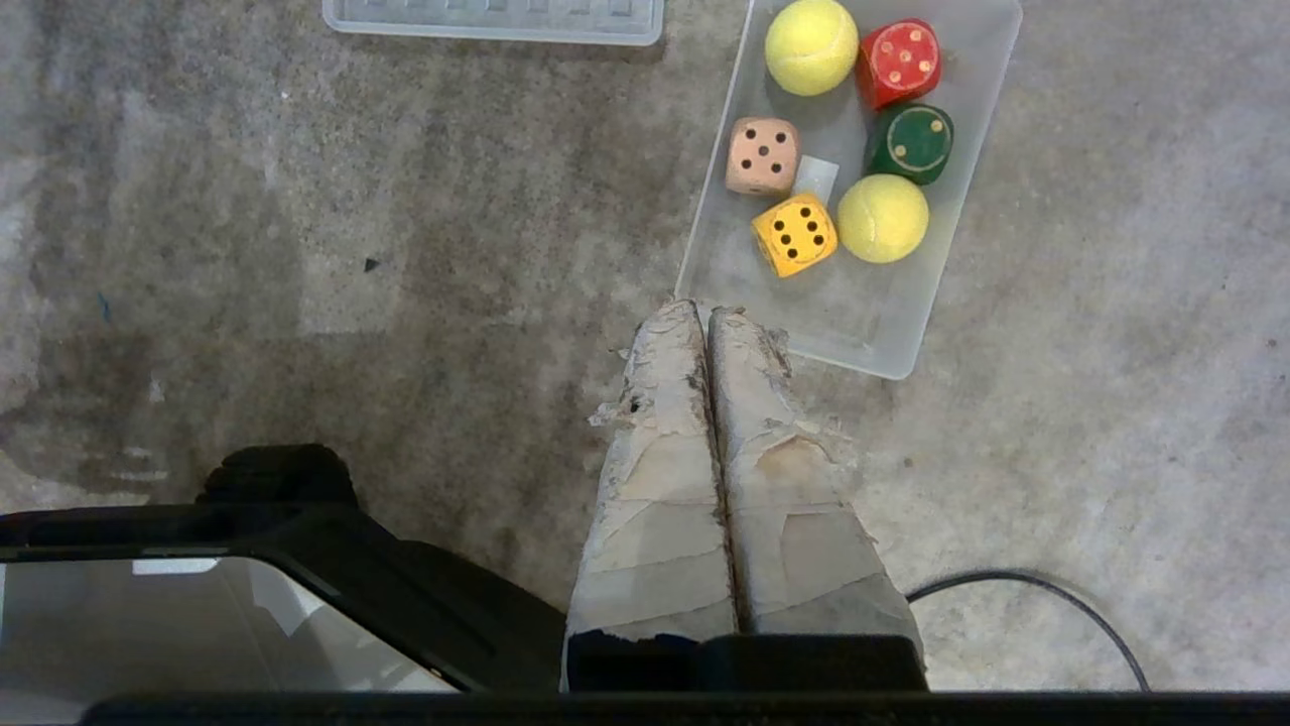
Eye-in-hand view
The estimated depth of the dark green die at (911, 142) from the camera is 46.1 centimetres.
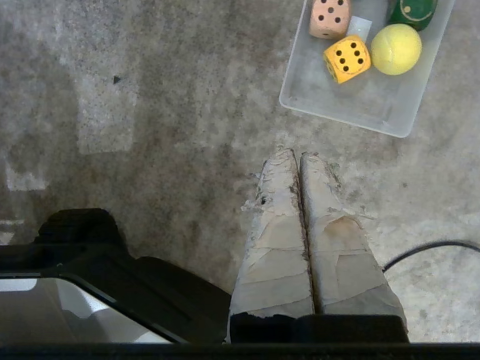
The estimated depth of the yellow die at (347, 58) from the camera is 42.8 centimetres.
